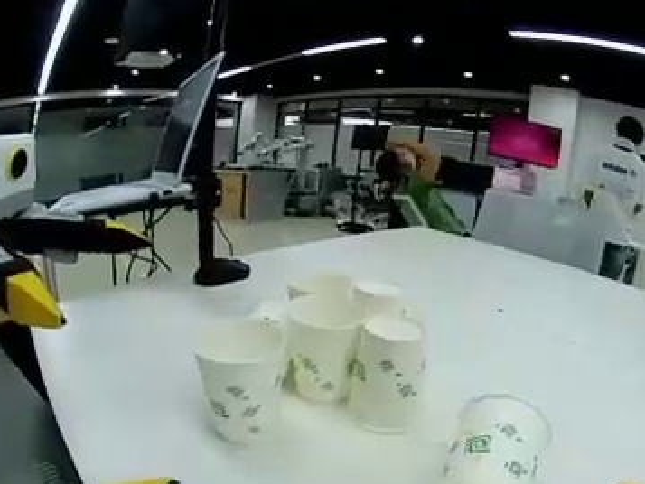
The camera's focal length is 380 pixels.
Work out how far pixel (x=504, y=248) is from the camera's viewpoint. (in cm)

117.0 centimetres

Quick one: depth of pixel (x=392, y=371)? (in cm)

28.1 centimetres

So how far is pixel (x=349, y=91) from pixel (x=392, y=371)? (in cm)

574.0 centimetres

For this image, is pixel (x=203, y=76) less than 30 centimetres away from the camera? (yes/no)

no

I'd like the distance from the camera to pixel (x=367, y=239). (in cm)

108.2 centimetres

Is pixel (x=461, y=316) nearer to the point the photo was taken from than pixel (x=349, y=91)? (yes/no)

yes

